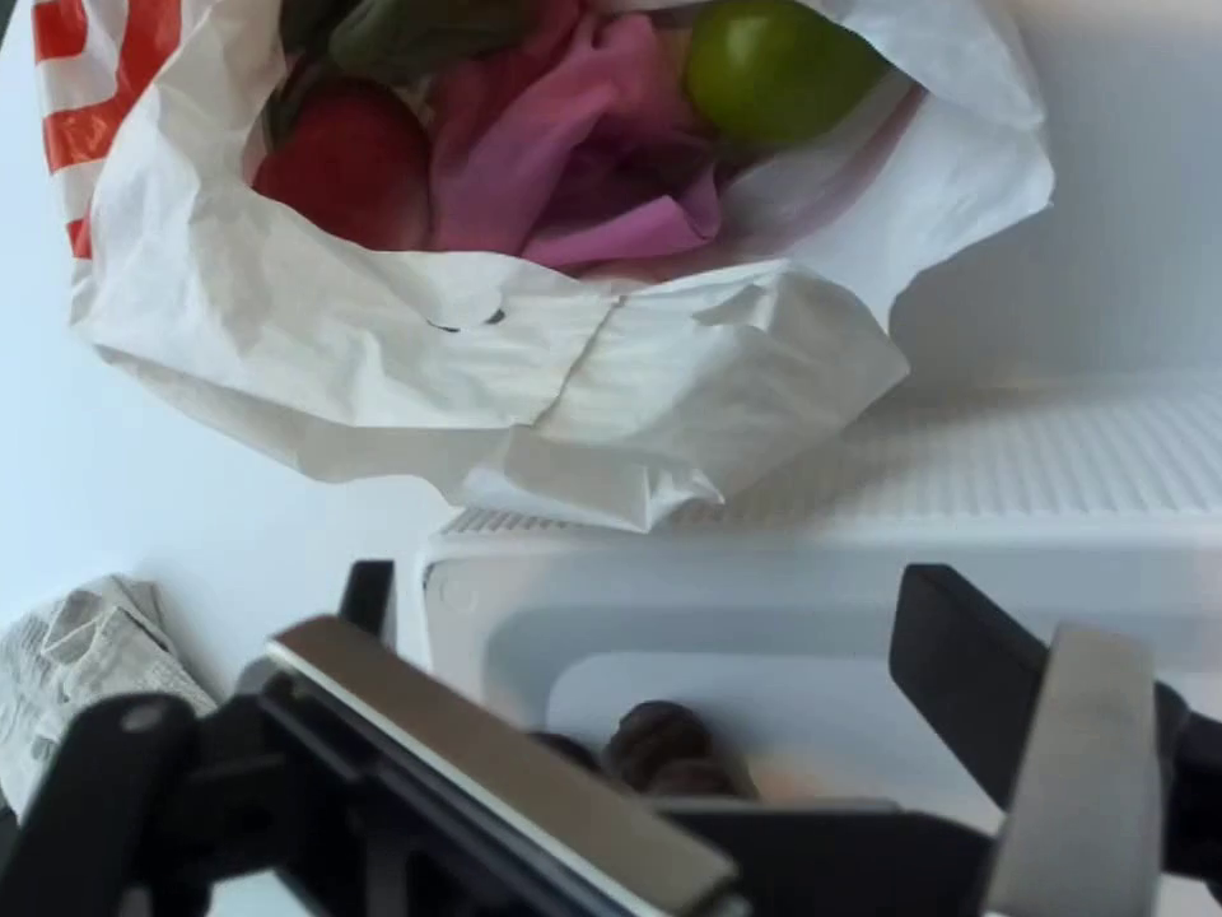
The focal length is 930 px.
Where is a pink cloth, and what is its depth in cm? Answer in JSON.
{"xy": [573, 182], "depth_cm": 37.8}
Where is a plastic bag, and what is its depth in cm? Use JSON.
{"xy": [589, 399], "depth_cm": 24.0}
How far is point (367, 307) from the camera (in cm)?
29.3
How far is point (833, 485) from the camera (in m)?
0.29
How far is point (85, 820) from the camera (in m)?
0.09
